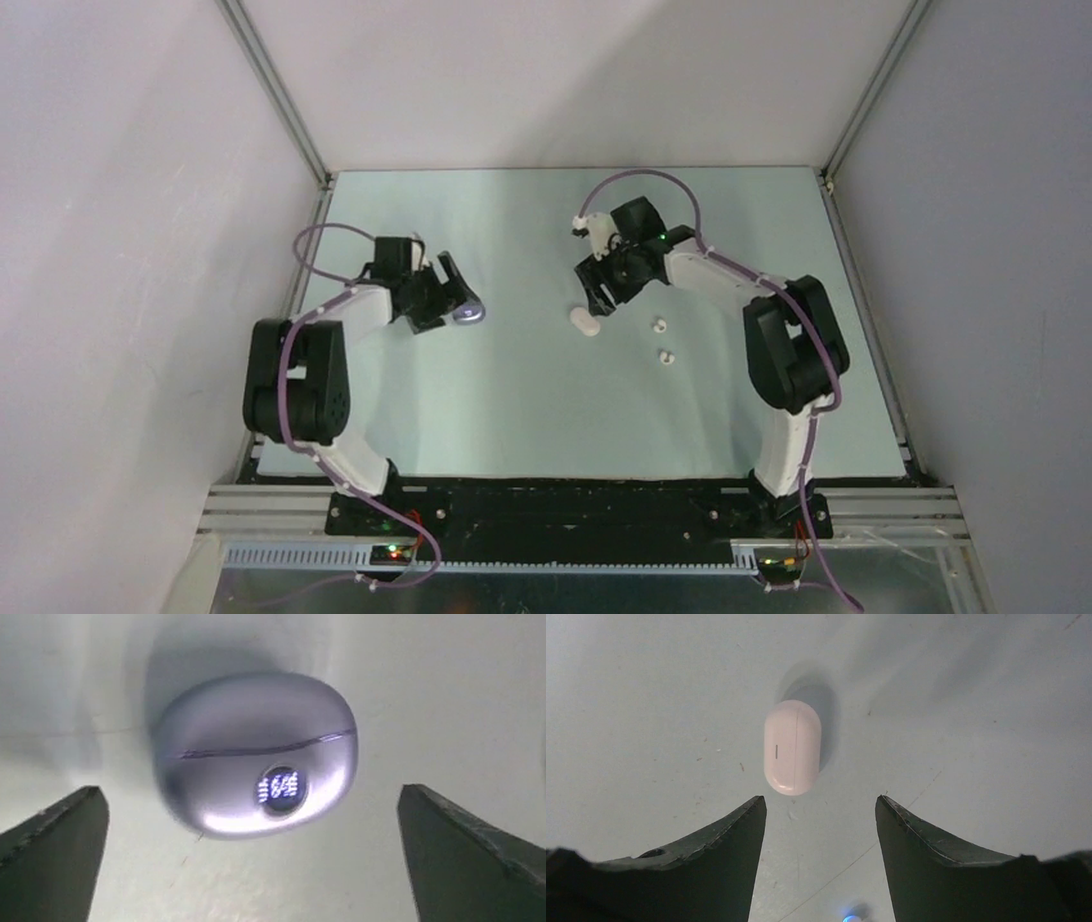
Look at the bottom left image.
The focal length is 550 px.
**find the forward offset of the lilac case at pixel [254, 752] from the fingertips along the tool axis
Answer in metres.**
Around 0.015 m

